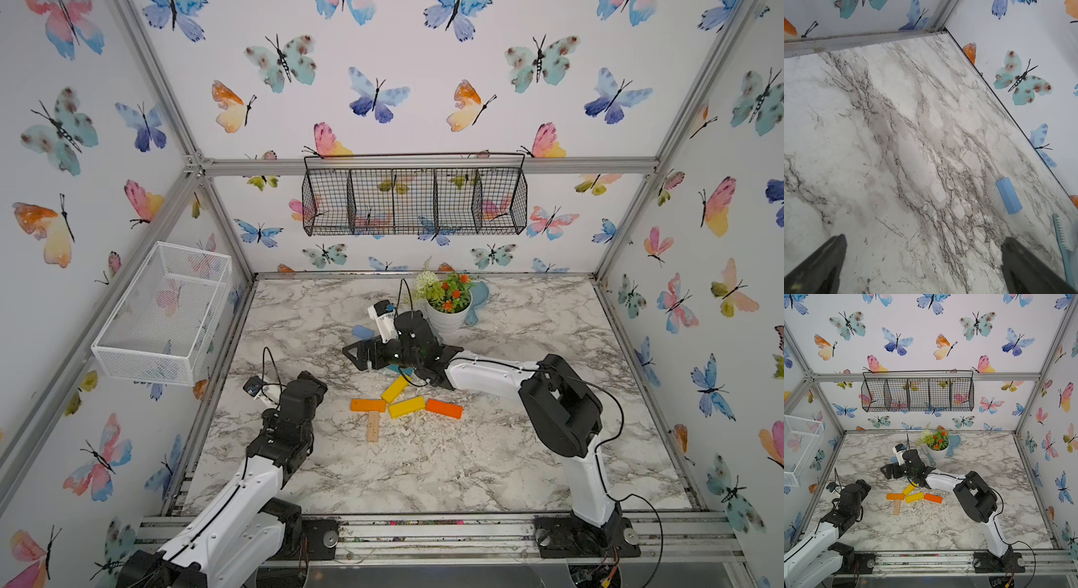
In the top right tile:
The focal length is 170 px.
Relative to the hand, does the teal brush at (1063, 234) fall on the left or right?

right

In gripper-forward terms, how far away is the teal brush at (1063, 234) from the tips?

18.4 cm

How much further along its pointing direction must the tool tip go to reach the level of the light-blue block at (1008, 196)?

17.9 cm

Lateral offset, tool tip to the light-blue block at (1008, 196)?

right 16.5 cm

